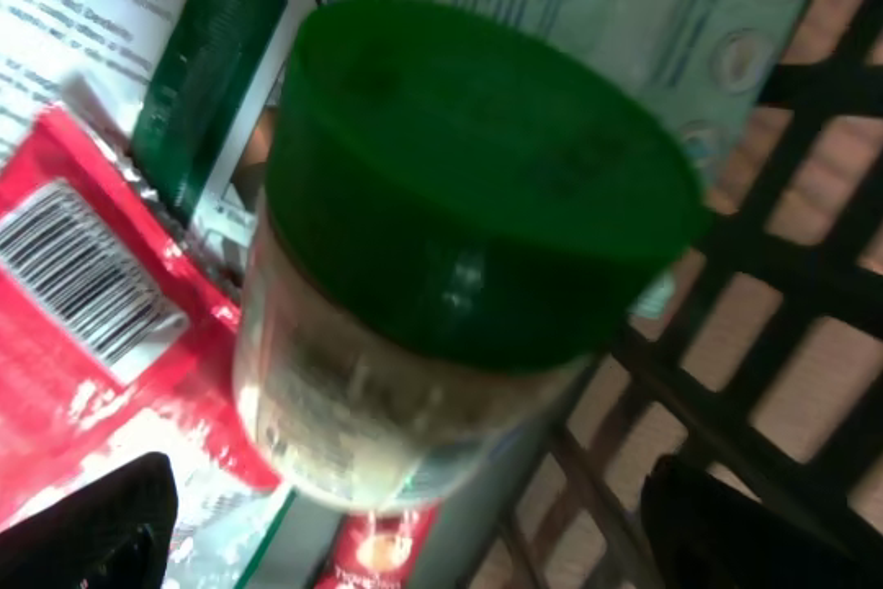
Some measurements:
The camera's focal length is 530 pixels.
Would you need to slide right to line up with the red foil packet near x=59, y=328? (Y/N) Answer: N
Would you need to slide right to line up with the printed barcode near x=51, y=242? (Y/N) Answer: N
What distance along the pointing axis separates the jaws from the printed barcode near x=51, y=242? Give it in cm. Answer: about 3.8cm
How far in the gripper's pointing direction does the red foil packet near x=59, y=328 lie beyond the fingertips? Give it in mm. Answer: about 31mm
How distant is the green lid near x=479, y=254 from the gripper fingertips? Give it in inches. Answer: about 2.0in
